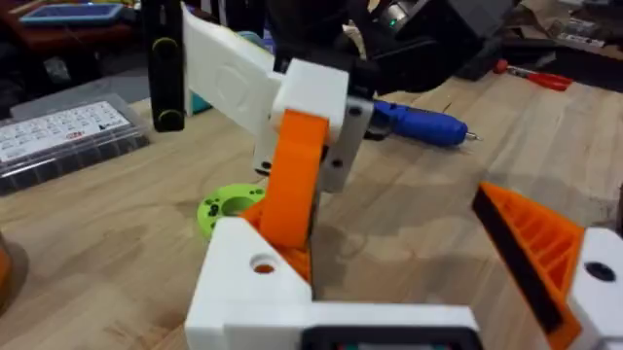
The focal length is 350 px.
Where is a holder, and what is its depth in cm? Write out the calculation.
Pixel: (226, 206)
Edges: (198, 224), (252, 183)
Apparent span = √((252 − 198)² + (224 − 183)²) = 68 px
Physical span ≈ 8.0 cm
Distance from the camera = focal length × physical span / apparent span = 350 × 8.0 / 68 = 41.2 cm
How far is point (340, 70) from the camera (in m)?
0.193
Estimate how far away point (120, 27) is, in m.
1.319
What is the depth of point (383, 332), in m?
0.098
